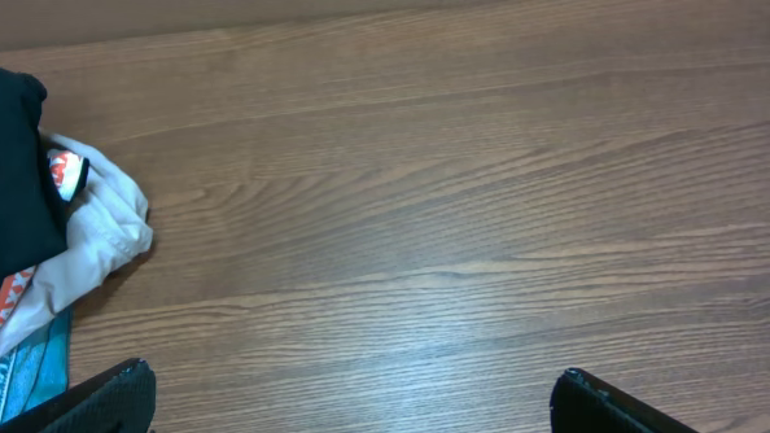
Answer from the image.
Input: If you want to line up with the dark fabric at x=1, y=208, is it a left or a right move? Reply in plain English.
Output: To line up with the dark fabric at x=1, y=208, the gripper must shift left.
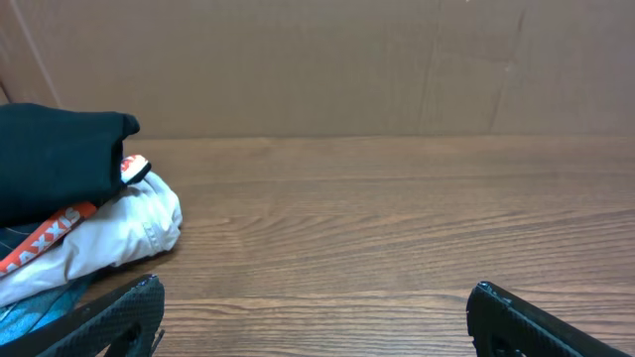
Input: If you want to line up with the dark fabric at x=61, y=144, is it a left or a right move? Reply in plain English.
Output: To line up with the dark fabric at x=61, y=144, the gripper must shift left.
